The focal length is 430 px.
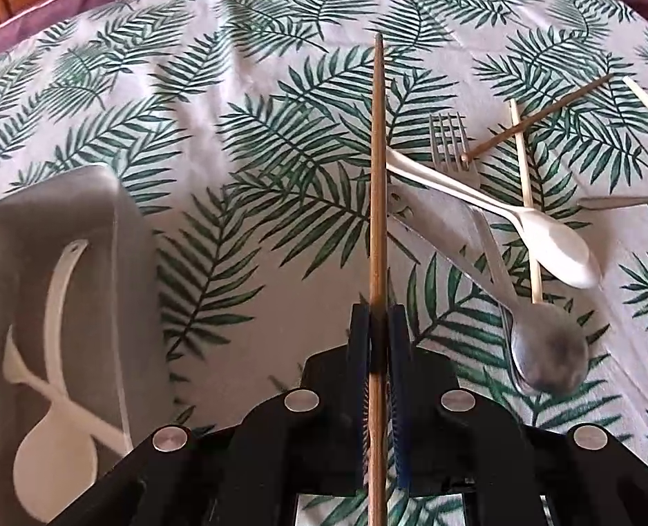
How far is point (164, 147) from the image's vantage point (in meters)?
0.285

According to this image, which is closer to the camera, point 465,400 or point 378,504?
point 465,400

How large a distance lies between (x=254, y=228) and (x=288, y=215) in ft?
0.070

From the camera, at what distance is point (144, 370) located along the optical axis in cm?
17.6

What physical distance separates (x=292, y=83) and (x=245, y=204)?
0.397ft

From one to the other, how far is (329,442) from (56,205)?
23.0 centimetres

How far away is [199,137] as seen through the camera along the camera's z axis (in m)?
0.288

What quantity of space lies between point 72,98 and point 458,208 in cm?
36.7

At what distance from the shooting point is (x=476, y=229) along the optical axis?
0.752 ft

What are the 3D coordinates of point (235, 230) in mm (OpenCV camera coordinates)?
(-52, -18, 245)

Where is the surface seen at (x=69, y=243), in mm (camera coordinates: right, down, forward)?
(-167, -8, 242)

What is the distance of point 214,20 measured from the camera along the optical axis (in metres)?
0.381

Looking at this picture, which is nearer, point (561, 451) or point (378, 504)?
point (561, 451)

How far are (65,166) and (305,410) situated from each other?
0.314m

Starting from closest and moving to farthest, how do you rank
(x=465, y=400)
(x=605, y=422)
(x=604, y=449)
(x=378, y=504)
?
(x=604, y=449), (x=465, y=400), (x=378, y=504), (x=605, y=422)

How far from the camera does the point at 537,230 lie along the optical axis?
0.678 ft

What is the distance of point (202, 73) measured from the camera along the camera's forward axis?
333 millimetres

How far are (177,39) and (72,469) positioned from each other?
1.255 ft

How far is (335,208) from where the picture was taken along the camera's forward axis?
247 mm

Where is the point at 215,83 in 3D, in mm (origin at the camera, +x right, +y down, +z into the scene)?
(-93, -144, 321)

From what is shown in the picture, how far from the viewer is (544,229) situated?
20.5 centimetres

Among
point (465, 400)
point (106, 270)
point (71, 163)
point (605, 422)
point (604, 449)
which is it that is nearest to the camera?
point (604, 449)

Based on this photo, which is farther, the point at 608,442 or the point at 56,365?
the point at 56,365
